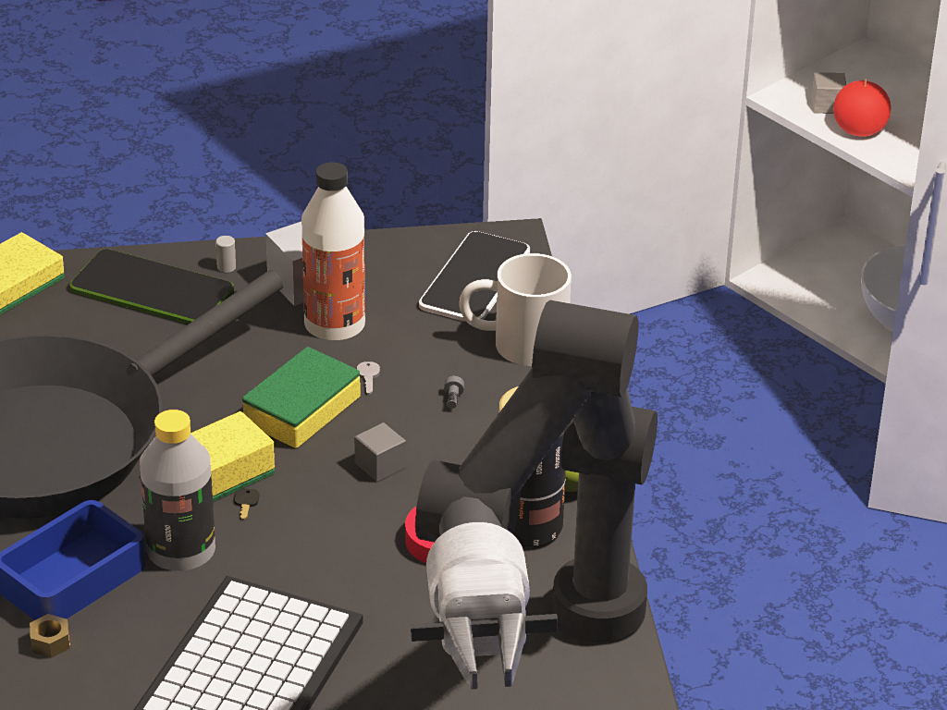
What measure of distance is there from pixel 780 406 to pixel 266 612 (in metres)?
1.43

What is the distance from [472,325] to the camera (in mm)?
2580

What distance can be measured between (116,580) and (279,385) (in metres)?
0.28

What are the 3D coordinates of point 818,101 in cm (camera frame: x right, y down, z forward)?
(46.4, -34.1, 353.0)

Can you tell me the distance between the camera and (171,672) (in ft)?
7.22

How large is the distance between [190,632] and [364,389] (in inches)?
14.96

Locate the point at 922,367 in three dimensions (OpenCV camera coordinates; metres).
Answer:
(0.553, 0.015, 3.234)

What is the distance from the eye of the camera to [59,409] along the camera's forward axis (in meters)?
2.49

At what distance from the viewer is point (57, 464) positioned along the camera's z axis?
95.67 inches

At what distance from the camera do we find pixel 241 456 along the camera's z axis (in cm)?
239.0

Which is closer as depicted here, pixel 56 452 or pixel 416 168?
pixel 56 452

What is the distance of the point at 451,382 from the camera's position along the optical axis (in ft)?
8.25

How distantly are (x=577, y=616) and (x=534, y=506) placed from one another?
0.399ft

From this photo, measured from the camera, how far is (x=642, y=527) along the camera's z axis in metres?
3.35

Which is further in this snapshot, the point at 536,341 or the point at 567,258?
the point at 567,258

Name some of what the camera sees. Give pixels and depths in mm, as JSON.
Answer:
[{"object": "key", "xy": [246, 500], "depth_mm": 2396}, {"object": "phone", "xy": [468, 269], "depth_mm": 2678}]

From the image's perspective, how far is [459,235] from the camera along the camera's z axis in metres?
2.74

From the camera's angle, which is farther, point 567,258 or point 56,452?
point 567,258
